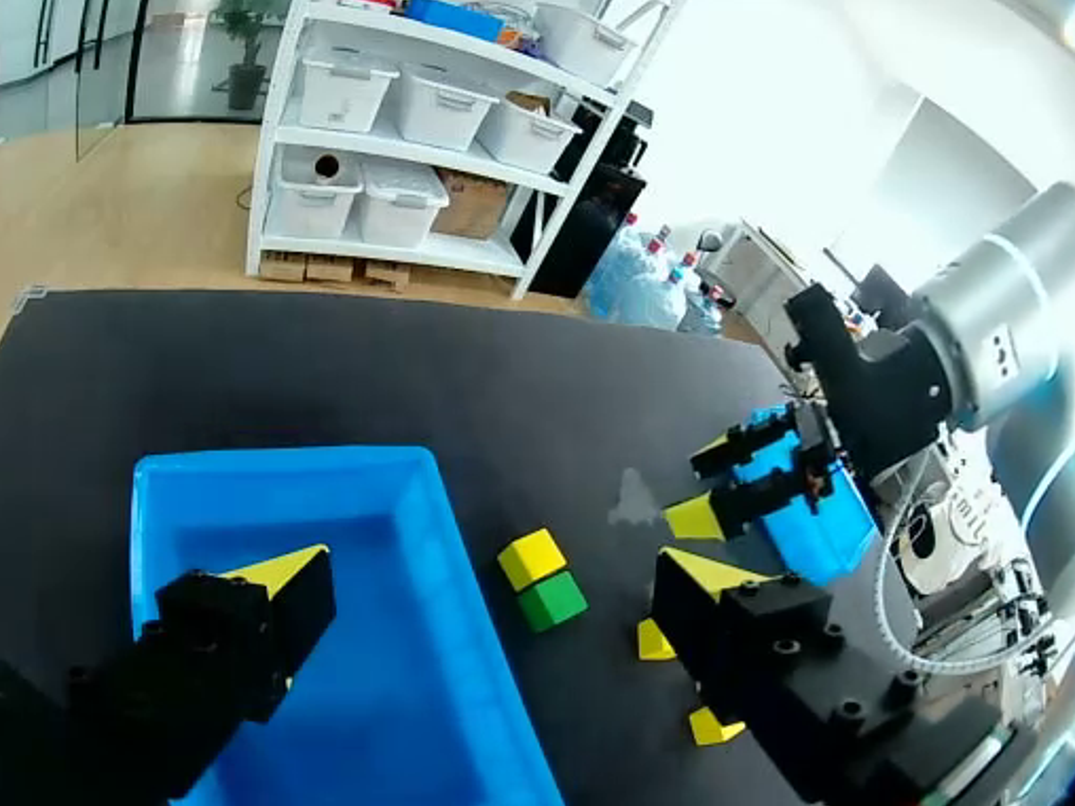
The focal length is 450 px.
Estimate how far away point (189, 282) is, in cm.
127.3
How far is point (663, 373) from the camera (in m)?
0.566
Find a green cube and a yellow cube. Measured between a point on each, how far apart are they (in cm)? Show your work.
Green cube: pixel (553, 599), depth: about 26.6 cm
Yellow cube: pixel (530, 557), depth: about 28.0 cm
Offset across the image: about 3.0 cm
Depth offset = 28.0 - 26.6 = 1.4 cm
Total distance = sqrt(offset across the image^2 + depth offset^2) = sqrt(3.0^2 + 1.4^2) = 3.3 cm
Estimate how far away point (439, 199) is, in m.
1.445
